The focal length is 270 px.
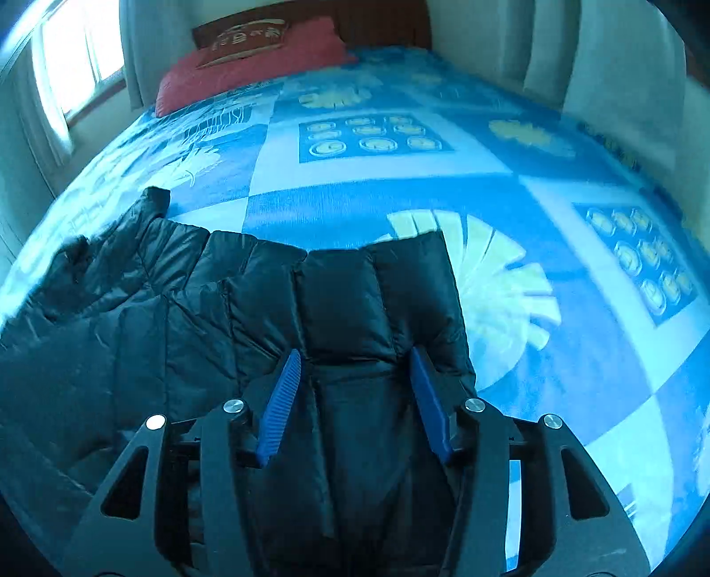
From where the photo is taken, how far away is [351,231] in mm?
178

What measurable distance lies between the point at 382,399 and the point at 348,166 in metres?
0.20

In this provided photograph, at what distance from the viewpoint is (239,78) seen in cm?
67.1

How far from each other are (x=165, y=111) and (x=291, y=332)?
112.8cm

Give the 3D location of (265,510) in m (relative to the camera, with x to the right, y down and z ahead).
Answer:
(-0.032, 0.079, 0.069)

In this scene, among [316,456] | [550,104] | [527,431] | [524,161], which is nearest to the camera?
[527,431]

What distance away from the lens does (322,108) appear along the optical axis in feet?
1.19

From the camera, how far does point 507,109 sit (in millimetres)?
356

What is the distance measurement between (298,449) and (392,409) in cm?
3.9

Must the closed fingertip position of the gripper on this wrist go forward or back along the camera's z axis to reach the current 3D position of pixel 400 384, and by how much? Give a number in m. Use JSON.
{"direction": "back", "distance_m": 0.027}

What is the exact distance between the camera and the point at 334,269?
0.12m

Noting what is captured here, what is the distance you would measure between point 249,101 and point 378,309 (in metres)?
0.62

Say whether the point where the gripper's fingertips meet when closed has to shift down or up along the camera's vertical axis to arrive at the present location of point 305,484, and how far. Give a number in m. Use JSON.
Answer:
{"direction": "down", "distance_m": 0.033}

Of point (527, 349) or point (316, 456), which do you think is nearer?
point (316, 456)

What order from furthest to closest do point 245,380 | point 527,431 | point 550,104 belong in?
point 550,104, point 245,380, point 527,431

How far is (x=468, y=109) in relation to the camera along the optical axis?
1.133ft

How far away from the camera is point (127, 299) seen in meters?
0.14

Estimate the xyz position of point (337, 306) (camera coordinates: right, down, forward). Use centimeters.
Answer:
(-0.7, 0.7, 11.0)

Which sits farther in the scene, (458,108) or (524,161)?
(458,108)

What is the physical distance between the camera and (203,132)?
38.1 cm

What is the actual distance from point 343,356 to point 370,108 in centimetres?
38.5

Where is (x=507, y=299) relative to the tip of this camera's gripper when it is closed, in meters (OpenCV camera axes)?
(0.086, -0.030, 0.010)

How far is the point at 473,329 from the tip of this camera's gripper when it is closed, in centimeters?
6.2

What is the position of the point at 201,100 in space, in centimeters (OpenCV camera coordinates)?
(-53.6, -66.0, 67.1)

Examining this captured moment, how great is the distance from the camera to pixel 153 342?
11.2cm

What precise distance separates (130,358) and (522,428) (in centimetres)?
17.6
